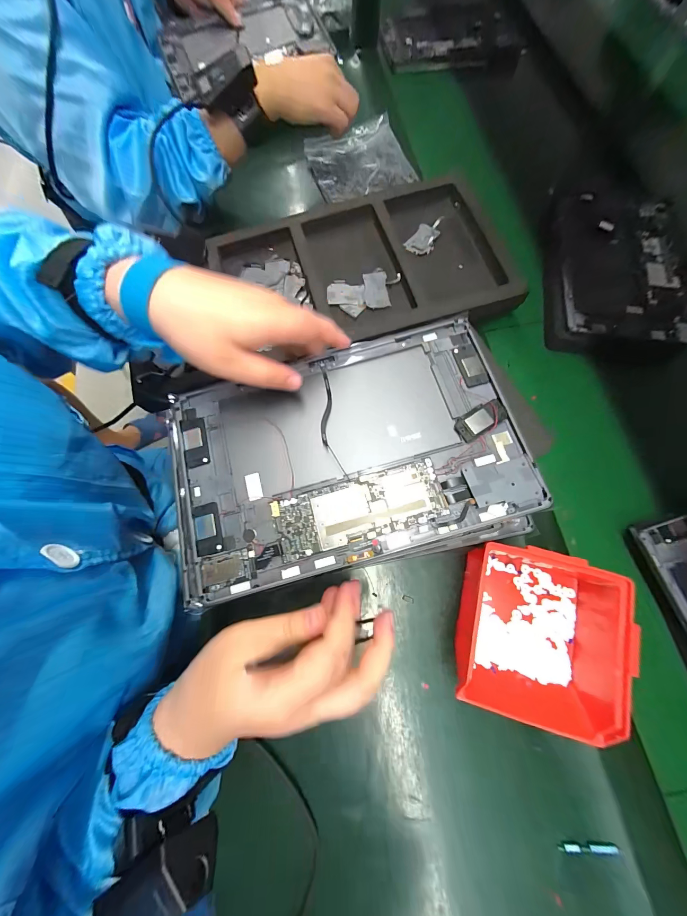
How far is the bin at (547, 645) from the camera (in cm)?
28.0
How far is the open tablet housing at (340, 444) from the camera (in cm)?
24.4
